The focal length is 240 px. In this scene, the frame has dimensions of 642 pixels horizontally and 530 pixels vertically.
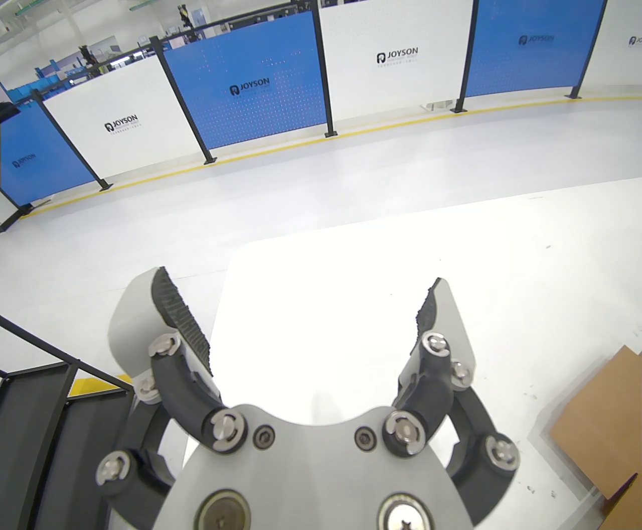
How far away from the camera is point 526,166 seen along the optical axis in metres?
1.713

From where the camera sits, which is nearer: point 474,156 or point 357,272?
point 357,272

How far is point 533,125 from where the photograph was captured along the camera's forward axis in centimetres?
210.7

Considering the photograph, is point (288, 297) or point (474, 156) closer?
point (288, 297)

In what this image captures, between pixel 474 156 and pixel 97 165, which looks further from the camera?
pixel 97 165

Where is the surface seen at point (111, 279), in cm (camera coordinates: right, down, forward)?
(-142.9, 5.4, 163.8)

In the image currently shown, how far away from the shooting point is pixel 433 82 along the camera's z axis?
2.272 m

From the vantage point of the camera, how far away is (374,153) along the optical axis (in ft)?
7.116

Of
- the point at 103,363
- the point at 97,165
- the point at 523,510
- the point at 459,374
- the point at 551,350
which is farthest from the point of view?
the point at 97,165

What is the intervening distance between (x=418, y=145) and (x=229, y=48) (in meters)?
1.918

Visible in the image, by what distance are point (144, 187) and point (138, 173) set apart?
18.42 inches

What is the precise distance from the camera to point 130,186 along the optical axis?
8.733ft

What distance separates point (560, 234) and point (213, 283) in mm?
1485

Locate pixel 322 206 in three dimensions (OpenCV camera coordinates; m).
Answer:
(0.070, -0.480, 1.774)

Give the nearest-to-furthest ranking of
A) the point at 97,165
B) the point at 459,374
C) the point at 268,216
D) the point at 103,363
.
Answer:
the point at 459,374
the point at 103,363
the point at 268,216
the point at 97,165

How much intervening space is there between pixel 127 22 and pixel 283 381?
4895mm

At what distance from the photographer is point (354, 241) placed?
1.472 ft

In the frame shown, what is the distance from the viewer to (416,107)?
2.484 meters

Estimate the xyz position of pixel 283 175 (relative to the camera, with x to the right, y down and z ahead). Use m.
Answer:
(-0.272, -0.878, 2.191)

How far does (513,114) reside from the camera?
2.322 m

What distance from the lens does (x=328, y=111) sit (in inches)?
94.78

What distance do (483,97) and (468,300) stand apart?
3.314 meters

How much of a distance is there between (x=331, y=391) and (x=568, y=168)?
2.504 meters
